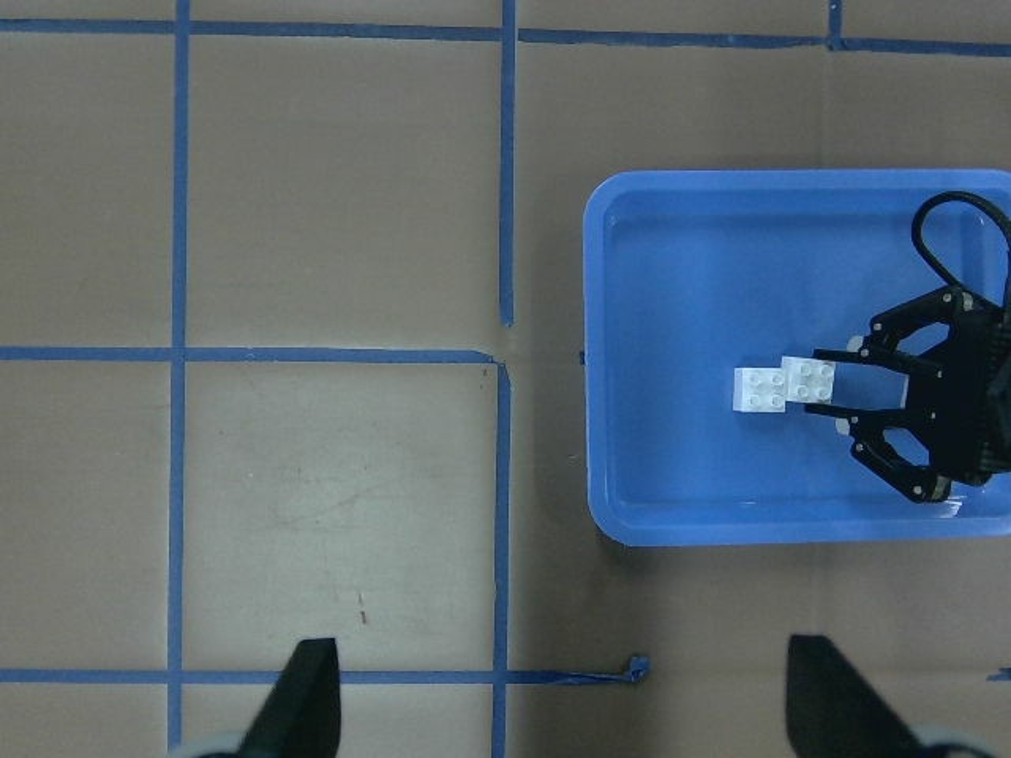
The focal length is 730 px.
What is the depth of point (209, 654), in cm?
53.9
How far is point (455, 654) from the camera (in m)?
0.545
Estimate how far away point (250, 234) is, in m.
0.540
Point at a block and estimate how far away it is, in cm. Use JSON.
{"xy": [760, 387], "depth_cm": 53.1}
